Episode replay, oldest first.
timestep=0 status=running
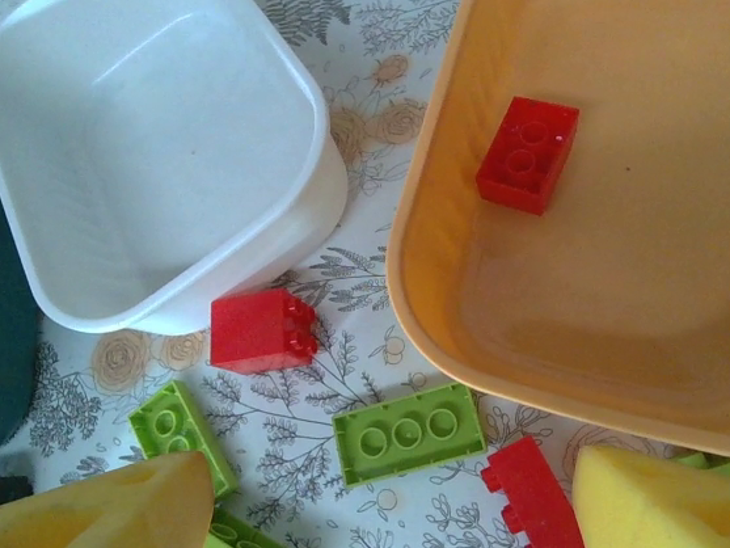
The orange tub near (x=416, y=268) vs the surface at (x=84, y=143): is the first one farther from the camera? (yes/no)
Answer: No.
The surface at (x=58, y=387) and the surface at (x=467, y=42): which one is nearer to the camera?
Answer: The surface at (x=467, y=42).
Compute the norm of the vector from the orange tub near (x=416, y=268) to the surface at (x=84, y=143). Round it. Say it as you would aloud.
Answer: Twenty-eight centimetres.
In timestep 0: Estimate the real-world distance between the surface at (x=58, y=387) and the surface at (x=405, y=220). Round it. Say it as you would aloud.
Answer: Twenty-four centimetres.
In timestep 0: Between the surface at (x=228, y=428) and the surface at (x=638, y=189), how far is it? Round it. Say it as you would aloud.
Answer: Twenty-three centimetres.
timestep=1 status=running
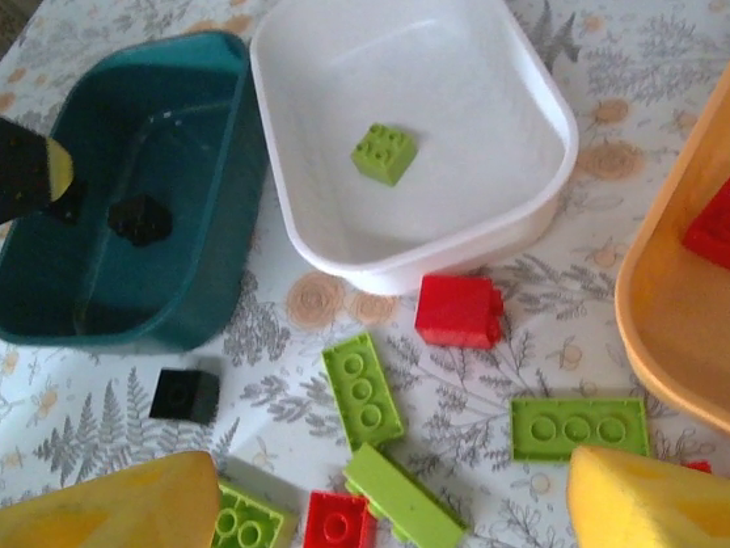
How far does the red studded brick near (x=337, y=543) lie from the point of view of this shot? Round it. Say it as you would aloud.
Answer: Twenty-five centimetres.
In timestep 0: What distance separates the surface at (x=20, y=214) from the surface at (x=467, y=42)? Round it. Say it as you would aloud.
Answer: Twenty-three centimetres.
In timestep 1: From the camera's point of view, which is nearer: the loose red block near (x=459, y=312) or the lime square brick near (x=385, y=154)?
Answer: The loose red block.
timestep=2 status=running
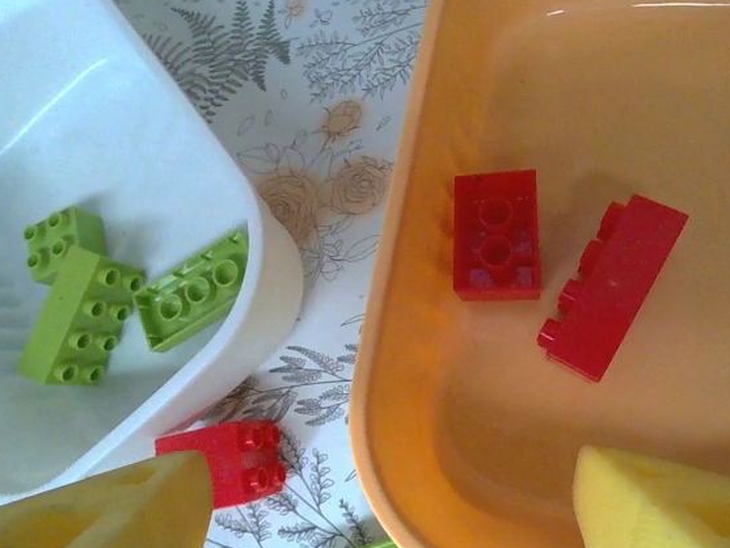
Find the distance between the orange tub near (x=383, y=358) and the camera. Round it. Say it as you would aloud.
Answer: Sixteen centimetres.
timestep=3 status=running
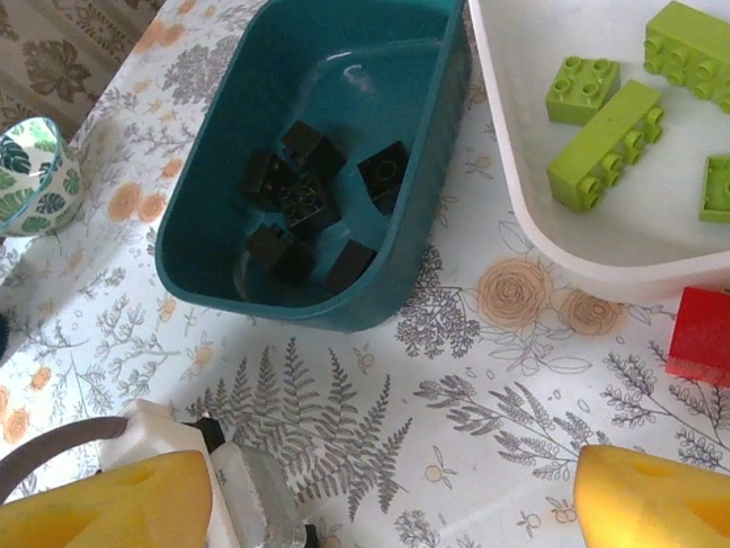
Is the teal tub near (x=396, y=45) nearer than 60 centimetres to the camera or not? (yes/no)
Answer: Yes.
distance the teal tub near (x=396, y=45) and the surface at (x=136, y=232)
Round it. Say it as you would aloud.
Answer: Twenty-six centimetres.
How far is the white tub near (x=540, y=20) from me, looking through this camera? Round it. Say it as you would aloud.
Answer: Thirty-three centimetres.
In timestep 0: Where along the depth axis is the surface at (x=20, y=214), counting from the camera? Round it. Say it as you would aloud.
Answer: Twenty-six centimetres.
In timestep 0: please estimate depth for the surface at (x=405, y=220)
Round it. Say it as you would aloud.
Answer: Nineteen centimetres.
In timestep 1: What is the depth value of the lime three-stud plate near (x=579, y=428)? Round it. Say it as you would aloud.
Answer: Twenty-five centimetres.
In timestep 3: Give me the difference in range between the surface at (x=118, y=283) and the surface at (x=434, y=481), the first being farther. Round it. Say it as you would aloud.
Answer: Seventeen centimetres.
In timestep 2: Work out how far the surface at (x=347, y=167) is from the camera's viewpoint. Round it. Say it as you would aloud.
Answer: Twenty-five centimetres.
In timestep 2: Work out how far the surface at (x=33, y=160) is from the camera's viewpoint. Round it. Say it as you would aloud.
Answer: Thirty-two centimetres.
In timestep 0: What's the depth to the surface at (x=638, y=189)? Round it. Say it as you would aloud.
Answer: Twenty-three centimetres.
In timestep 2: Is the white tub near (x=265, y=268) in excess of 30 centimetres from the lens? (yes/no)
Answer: No.
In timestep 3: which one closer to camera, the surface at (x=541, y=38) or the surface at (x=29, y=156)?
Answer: The surface at (x=541, y=38).
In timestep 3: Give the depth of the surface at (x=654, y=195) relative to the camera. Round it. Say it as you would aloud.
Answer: Twenty-six centimetres.
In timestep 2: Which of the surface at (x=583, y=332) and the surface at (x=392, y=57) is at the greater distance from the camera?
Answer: The surface at (x=392, y=57).
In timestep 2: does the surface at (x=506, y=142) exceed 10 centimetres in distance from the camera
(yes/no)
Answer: Yes.
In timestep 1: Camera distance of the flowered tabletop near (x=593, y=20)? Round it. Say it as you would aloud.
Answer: Thirty-six centimetres.
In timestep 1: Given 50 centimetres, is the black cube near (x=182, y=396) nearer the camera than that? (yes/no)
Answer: Yes.
